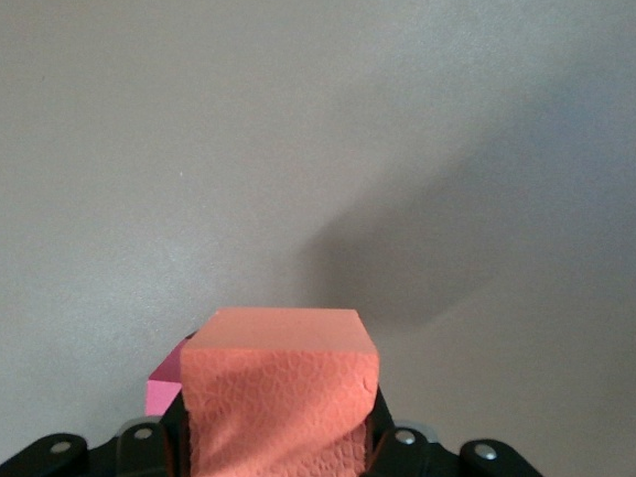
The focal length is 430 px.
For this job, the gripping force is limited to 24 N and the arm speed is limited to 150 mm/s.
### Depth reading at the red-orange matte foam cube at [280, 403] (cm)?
12.3 cm from the camera.

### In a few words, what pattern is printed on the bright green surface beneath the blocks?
The surface is plain grey, not green.

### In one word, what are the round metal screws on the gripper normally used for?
Fastening

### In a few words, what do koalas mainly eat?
Eucalyptus leaves

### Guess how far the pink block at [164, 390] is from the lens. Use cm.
About 20.8 cm from the camera.

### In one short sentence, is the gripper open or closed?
The gripper is open, with its fingers apart on either side of the block.

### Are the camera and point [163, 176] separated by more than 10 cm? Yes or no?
Yes.

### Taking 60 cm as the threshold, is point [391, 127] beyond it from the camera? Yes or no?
No.

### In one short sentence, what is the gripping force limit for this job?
The gripping force is limited to 24 N.

